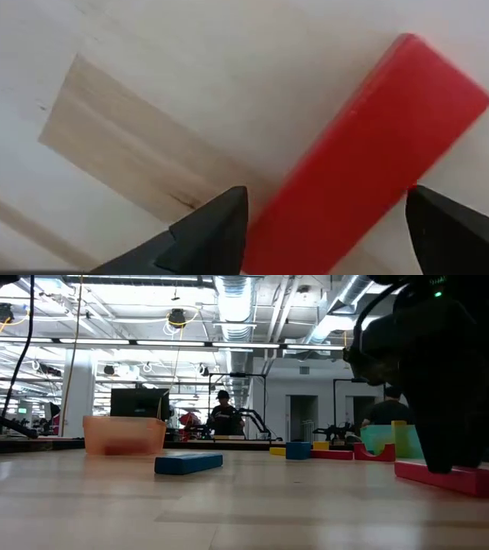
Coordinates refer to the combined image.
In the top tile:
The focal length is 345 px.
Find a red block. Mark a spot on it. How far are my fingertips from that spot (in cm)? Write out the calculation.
Where the fingertips would meet: pixel (328, 202), depth ≈ 10.9 cm
Red block: pixel (300, 237), depth ≈ 11.5 cm
Forward = object depth − fingertip depth = 11.5 − 10.9 = 0.6 cm
Right of the fingertips ≈ -0.9 cm
Down from the fingertips ≈ 1.3 cm
Total distance = √(forward² + right² + down²) = √(0.6² + (-0.9)² + 1.3²) = 1.7 cm
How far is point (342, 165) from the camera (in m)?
0.105
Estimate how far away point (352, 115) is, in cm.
9.9
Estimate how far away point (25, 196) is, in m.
0.132
